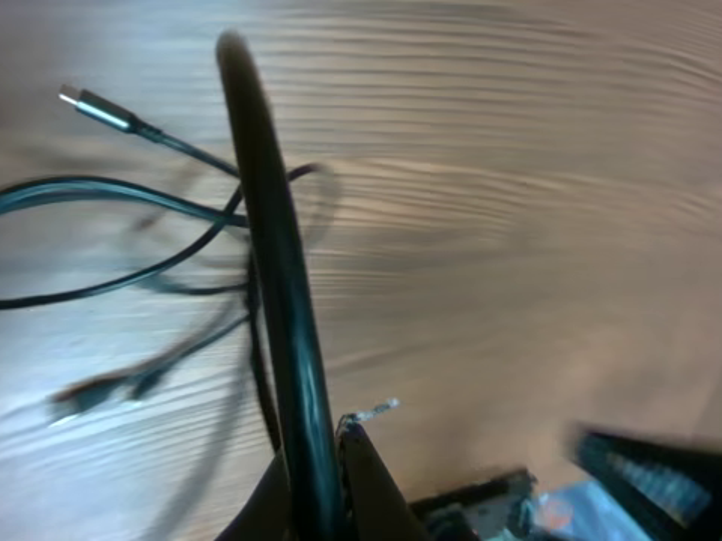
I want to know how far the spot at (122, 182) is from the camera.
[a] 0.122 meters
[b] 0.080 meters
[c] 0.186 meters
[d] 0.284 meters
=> d
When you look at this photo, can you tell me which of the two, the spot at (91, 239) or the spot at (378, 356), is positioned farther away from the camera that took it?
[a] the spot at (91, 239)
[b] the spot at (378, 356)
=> b
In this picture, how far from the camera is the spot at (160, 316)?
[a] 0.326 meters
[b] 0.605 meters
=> a
